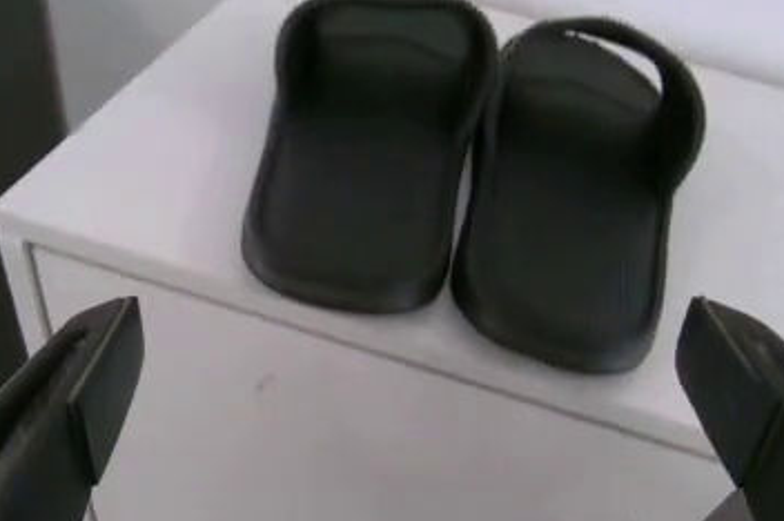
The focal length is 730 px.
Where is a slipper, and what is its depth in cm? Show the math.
Pixel: (386, 47)
Edges: (271, 122), (462, 164)
Apparent size = √((462 − 271)² + (164 − 122)²) = 196 px
True size ≈ 9.0 cm
Depth = focal length × true size ÷ apparent size = 730 × 9.0 ÷ 196 = 33.5 cm
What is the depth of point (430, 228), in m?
0.307
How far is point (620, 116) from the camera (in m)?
0.344
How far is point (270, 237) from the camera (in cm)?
29.7
